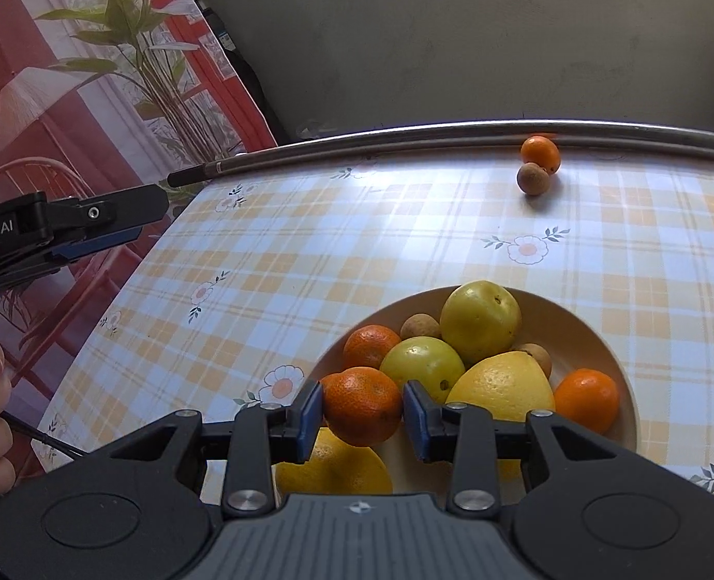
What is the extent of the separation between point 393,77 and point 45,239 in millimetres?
1476

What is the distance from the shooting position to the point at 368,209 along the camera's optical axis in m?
0.377

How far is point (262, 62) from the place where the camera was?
145.2 centimetres

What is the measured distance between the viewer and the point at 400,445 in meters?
0.207

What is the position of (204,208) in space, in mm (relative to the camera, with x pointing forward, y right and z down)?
(541, -229, -123)

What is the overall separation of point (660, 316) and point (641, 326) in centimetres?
1.7

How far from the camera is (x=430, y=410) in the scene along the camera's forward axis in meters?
0.103

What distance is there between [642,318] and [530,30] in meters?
1.213

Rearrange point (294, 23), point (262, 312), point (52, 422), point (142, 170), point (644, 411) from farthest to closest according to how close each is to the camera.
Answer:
1. point (294, 23)
2. point (142, 170)
3. point (52, 422)
4. point (262, 312)
5. point (644, 411)

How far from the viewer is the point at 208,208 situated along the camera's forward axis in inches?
20.90

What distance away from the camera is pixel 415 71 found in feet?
4.149

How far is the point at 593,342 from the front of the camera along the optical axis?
178 millimetres

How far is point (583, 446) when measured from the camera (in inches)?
2.78

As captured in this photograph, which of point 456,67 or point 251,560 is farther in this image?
point 456,67

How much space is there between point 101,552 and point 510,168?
386 millimetres

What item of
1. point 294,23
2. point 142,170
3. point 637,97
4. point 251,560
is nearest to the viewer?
point 251,560

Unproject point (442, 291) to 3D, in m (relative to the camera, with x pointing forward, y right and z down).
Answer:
(0.240, 0.054, 0.001)

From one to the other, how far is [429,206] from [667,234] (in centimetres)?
21.3

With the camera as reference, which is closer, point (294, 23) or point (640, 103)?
point (640, 103)

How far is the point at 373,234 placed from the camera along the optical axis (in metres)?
0.348

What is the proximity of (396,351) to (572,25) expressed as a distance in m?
1.285

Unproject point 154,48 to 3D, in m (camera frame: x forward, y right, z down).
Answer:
(0.702, -0.487, -0.583)
